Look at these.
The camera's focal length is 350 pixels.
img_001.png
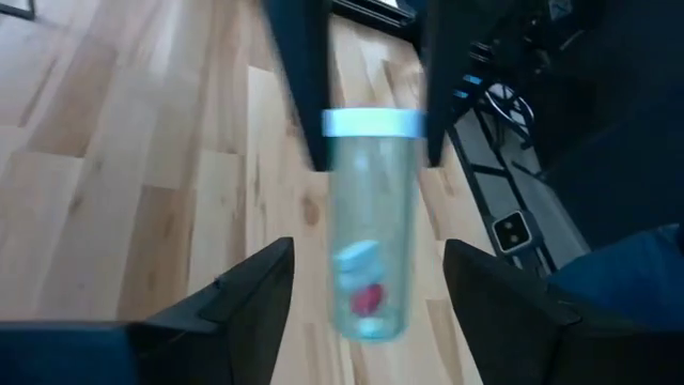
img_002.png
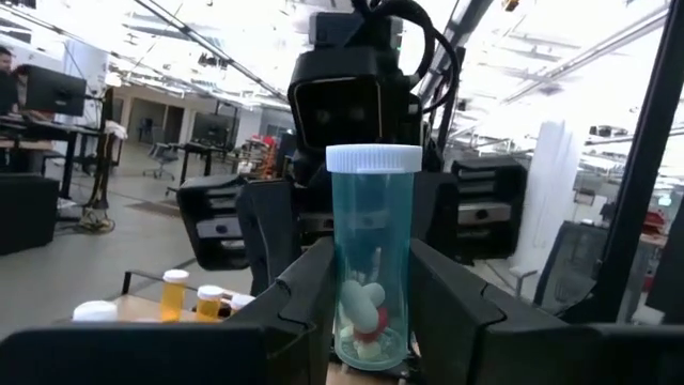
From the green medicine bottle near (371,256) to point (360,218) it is 0.01 meters.
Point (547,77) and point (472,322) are 5.45 meters apart.
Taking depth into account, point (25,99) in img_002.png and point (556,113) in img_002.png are 5.83 meters apart.
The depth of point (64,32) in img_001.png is 0.34 meters.
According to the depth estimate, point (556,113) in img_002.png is 4.50 meters from the camera.
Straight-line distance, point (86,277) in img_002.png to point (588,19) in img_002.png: 5.15 meters.
